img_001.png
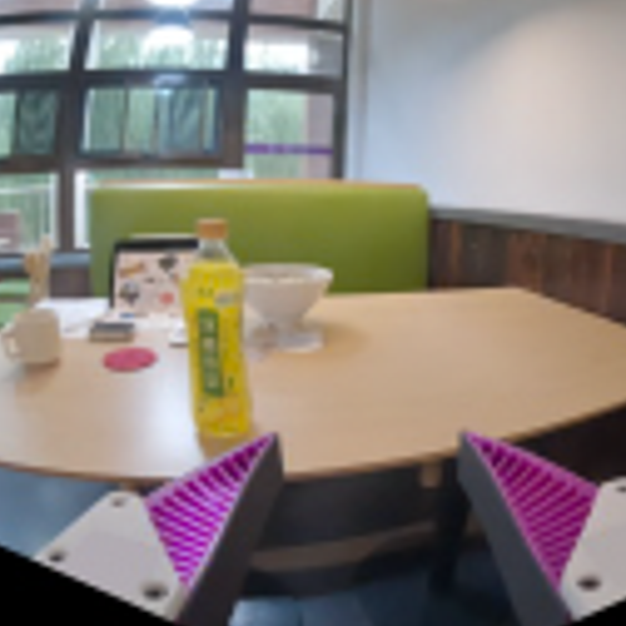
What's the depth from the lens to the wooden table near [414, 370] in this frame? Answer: 645 mm
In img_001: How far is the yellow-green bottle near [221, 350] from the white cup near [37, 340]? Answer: 377 mm
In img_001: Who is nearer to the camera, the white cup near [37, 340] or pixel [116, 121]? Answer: the white cup near [37, 340]
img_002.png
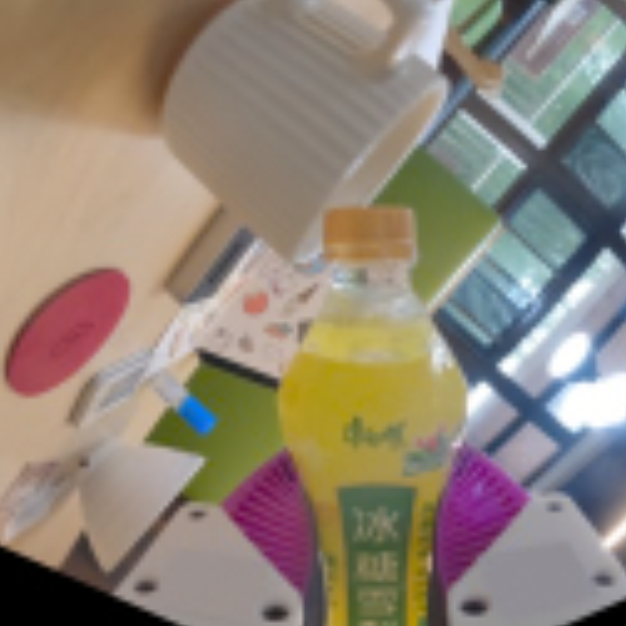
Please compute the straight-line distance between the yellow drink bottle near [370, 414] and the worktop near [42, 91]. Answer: 131 mm
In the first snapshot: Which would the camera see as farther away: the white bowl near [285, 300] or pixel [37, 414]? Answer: the white bowl near [285, 300]
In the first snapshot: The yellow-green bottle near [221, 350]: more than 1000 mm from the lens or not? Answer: no
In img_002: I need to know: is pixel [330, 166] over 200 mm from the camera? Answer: no
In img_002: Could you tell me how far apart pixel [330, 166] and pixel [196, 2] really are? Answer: 83 mm
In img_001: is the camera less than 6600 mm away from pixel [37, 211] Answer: yes
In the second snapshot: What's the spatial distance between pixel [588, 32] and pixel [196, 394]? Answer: 3566 mm
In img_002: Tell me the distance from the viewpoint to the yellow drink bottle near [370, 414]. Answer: 97 mm
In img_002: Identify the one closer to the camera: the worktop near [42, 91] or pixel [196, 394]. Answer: the worktop near [42, 91]
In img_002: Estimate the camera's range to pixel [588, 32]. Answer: 2301 mm
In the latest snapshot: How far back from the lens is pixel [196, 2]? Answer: 123 mm
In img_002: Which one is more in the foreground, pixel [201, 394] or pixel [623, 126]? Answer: pixel [201, 394]
